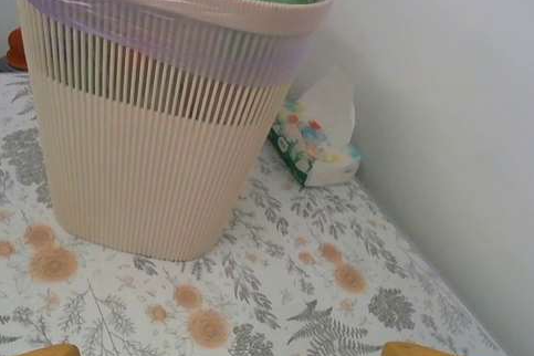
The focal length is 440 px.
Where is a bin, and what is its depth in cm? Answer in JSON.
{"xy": [163, 75], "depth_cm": 31.0}
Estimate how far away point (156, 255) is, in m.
0.479
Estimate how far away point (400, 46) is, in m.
0.624
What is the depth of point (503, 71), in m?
0.508
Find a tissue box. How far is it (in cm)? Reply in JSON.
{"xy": [317, 164], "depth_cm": 61.0}
